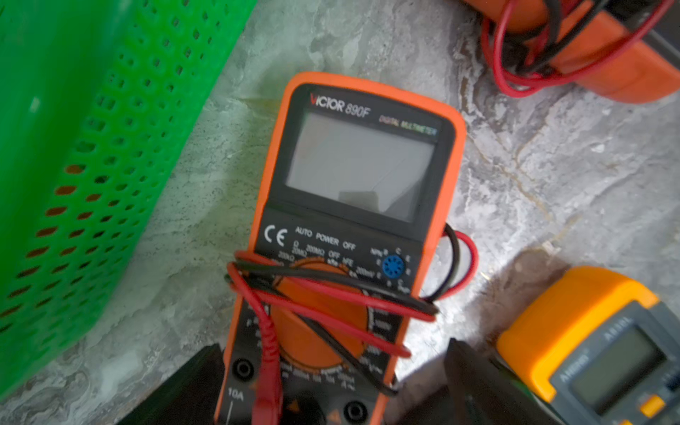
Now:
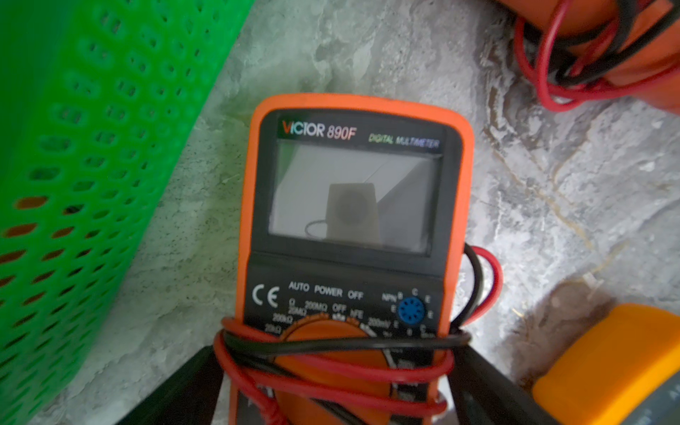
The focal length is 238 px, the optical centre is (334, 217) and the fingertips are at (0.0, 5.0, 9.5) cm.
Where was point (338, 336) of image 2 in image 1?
[331, 271]
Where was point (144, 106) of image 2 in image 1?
[167, 81]
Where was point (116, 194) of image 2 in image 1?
[141, 154]
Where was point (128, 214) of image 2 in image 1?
[148, 176]
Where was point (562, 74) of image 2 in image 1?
[521, 65]
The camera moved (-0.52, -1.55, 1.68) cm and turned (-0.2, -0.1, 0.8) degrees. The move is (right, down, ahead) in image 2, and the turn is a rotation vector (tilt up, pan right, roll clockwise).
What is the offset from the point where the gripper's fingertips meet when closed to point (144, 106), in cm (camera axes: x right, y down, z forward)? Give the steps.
Match in image 1: (167, 81)
Lens distortion: small, but non-square pixels can throw off triangulation
Depth ≈ 8.4 cm
Right of the camera ≈ -6.7 cm
Down from the camera ≈ -3.6 cm
From the fingertips = (right, down, depth) − fingertips = (-6.7, -3.6, 8.4) − (0.0, 5.0, 9.5) = (-6.7, -8.6, -1.1) cm
Between the fingers? no
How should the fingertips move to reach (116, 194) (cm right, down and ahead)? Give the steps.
Match in image 1: (141, 154)
Lens distortion: small, but non-square pixels can throw off triangulation
Depth ≈ 9.1 cm
Right of the camera = (x − centre x) × depth ÷ focal length = (116 − 334) × 9.1 ÷ 238 = -8.3 cm
Down from the camera = (y − centre y) × depth ÷ focal length = (194 − 217) × 9.1 ÷ 238 = -0.9 cm
From the fingertips = (right, down, depth) − fingertips = (-8.3, -0.9, 9.1) − (0.0, 5.0, 9.5) = (-8.3, -5.9, -0.4) cm
Between the fingers? no
